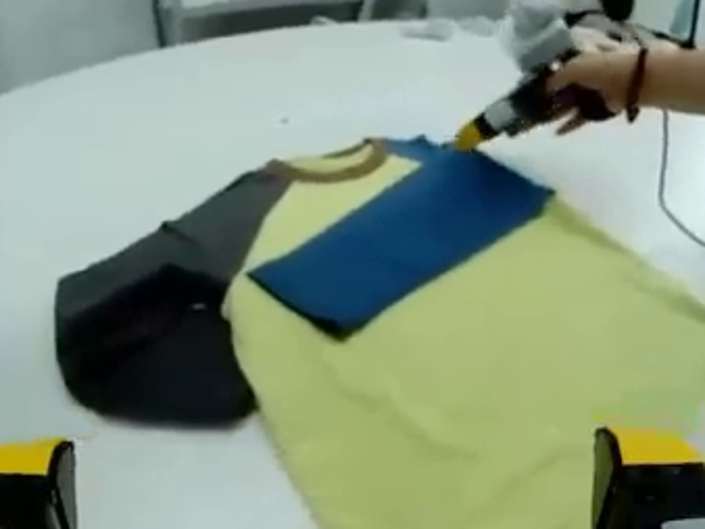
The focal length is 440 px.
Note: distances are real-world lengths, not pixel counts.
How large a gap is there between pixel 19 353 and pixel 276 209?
0.824ft

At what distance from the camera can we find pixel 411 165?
1.523ft

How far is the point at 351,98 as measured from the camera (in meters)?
0.626

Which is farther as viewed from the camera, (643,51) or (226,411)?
(643,51)

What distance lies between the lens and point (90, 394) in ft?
0.753

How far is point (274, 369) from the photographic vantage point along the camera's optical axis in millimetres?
261

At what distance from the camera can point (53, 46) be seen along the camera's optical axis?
185.0cm

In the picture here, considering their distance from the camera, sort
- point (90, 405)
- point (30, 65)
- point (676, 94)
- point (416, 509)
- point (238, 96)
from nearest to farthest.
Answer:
point (416, 509) < point (90, 405) < point (676, 94) < point (238, 96) < point (30, 65)

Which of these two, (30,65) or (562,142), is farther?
(30,65)

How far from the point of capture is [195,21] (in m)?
2.072

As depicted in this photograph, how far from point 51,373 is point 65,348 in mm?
24

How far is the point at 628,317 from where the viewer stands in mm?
308

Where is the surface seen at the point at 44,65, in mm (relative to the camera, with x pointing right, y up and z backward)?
(-1736, 1105, -1874)

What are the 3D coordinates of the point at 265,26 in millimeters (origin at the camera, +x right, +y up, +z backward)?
(-504, 1410, -2320)

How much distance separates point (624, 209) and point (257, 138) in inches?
17.40

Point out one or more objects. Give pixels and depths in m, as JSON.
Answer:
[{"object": "white table", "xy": [71, 175], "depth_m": 0.439}, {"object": "shirt", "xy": [457, 373], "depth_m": 0.268}, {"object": "grey sleeve", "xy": [151, 332], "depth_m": 0.267}]

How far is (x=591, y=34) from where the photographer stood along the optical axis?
1.505 m

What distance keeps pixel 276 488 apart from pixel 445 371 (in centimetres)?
12.5
